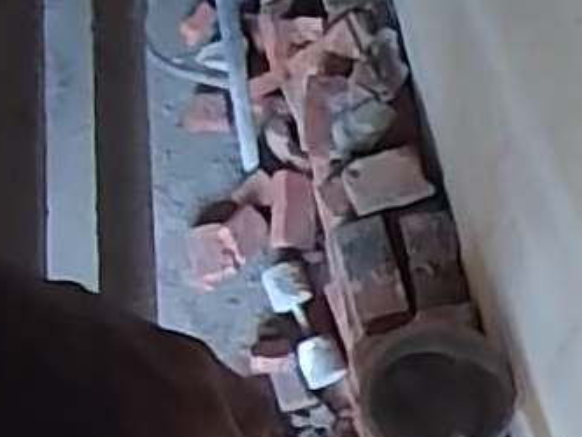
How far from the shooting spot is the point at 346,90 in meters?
2.175

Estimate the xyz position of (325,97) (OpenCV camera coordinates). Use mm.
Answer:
(72, -249, 2223)

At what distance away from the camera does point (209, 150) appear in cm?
267.9

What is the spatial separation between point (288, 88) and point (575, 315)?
144.2cm

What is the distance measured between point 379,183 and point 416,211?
0.280 ft

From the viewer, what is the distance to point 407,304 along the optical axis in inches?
74.44

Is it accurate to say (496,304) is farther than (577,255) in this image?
Yes

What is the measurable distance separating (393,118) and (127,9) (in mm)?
1285

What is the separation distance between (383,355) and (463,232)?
0.384 m

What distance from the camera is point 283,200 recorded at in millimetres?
2568

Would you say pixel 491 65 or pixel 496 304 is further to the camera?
pixel 496 304

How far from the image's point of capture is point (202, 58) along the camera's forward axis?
2.550m

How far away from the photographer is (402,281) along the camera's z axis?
1.927 m

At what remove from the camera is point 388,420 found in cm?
170.0

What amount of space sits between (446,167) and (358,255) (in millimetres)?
330

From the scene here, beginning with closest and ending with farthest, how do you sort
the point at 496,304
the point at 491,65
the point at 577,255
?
the point at 577,255
the point at 491,65
the point at 496,304

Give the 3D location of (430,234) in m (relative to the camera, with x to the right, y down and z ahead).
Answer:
(0.258, 0.029, 1.968)

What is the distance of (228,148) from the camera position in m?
2.664

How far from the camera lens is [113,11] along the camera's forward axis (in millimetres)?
864

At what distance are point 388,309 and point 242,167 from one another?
0.850m

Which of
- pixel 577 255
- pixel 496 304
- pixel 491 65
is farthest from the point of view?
pixel 496 304

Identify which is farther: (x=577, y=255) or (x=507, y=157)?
(x=507, y=157)

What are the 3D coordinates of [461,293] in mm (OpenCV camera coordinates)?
(314, 138, 1945)
